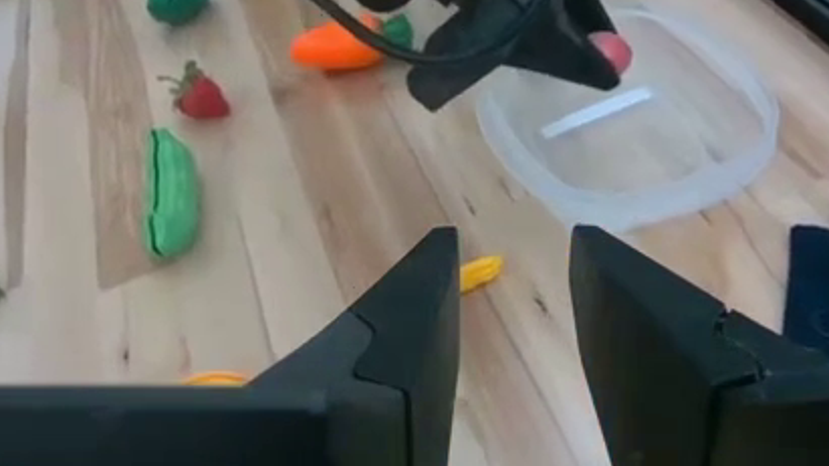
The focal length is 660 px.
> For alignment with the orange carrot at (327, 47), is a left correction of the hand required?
yes
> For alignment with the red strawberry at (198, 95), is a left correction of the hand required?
yes
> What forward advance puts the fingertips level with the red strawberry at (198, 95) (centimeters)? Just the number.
35.5
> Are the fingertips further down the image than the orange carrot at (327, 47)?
yes
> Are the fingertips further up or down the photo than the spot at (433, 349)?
up
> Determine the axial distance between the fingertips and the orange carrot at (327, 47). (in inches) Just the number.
15.2
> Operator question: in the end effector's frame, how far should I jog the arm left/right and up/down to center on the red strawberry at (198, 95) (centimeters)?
left: 19.5, down: 8.0
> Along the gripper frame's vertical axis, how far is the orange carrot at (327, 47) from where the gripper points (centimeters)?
down: 5.2
